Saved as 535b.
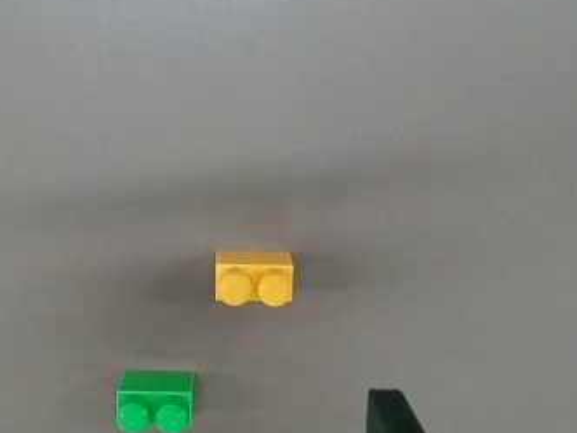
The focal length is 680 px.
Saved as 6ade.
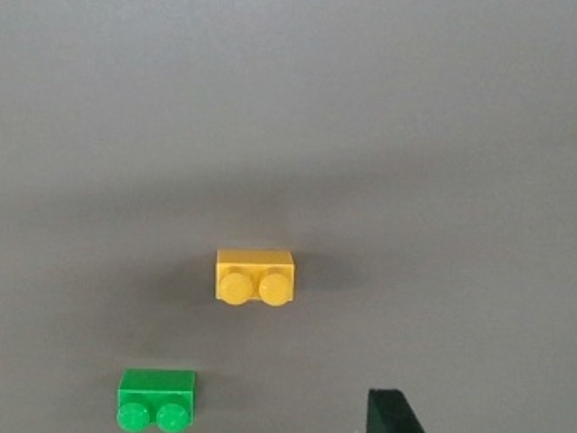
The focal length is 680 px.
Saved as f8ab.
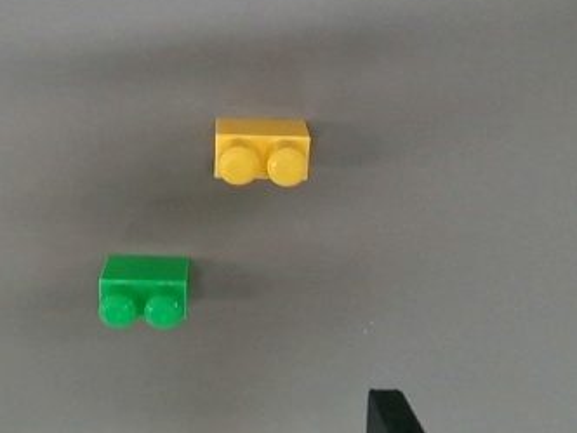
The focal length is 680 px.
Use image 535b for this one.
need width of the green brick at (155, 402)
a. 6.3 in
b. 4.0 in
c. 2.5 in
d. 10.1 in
c.
